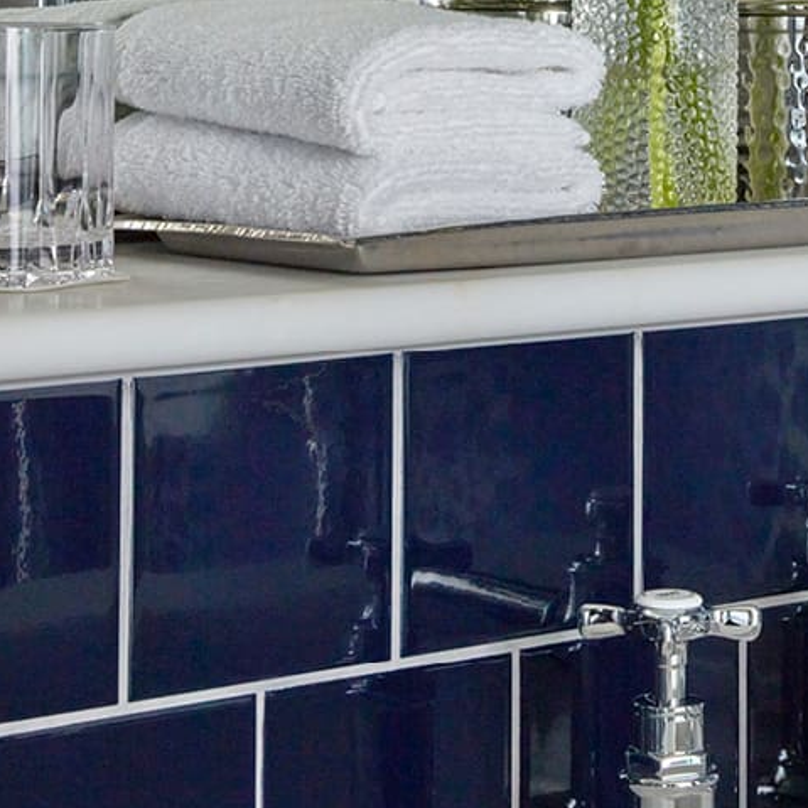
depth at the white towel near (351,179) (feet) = 5.2
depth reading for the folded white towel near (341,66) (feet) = 5.2
